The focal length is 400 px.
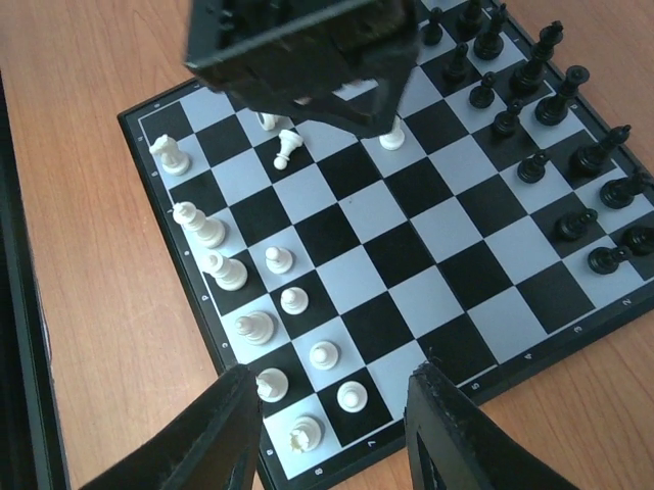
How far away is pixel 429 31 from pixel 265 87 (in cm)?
19.3

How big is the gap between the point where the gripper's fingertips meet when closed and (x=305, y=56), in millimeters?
92

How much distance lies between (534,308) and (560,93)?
12.9 cm

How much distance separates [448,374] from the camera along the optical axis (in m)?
0.22

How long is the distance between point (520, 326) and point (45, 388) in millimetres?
305

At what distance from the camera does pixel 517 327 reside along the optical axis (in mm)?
221

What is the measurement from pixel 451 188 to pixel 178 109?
197 mm

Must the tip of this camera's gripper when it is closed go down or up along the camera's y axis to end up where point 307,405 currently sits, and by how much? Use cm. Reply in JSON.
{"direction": "down", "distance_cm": 5.5}

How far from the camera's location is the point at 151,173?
0.27m

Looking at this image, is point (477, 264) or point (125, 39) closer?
point (477, 264)

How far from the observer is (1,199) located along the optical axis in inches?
11.91

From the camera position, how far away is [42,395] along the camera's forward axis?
0.870 feet

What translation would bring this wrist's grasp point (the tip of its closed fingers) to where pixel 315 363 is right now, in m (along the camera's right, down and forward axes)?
(-0.008, 0.033, 0.128)

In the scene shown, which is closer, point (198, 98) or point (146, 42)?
point (198, 98)

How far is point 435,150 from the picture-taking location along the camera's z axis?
0.839 ft

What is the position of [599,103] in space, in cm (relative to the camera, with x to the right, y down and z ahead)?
(18.7, -9.7, 27.3)

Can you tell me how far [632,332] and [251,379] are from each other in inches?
9.56

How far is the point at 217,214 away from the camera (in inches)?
10.13

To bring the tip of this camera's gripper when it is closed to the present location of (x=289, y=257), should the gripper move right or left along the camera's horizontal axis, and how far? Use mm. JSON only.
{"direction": "left", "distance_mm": 24}

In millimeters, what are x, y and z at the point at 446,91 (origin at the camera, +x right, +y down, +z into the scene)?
(80, -103, 268)

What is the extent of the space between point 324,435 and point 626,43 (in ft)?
1.10

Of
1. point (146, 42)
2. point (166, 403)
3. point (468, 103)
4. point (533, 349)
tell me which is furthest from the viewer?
point (146, 42)

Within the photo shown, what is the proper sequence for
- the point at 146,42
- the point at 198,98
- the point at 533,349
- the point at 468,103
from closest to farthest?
the point at 533,349 → the point at 468,103 → the point at 198,98 → the point at 146,42

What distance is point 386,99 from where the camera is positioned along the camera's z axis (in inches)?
6.40

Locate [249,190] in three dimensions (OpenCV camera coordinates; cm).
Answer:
(-5.0, -3.5, 26.0)

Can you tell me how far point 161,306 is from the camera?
0.26 meters

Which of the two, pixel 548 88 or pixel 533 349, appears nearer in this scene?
pixel 533 349
